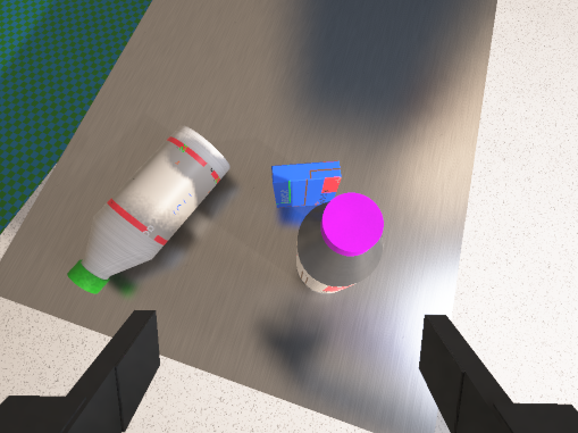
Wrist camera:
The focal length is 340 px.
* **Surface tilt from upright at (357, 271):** 23 deg
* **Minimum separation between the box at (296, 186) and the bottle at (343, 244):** 32 millimetres
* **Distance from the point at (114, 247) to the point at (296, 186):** 157 millimetres
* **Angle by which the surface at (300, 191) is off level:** 90 deg
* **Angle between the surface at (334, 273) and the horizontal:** 67 deg
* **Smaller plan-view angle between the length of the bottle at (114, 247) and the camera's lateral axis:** 53 deg
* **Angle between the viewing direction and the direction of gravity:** 15 deg
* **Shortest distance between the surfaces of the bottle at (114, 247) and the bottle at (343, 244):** 99 millimetres
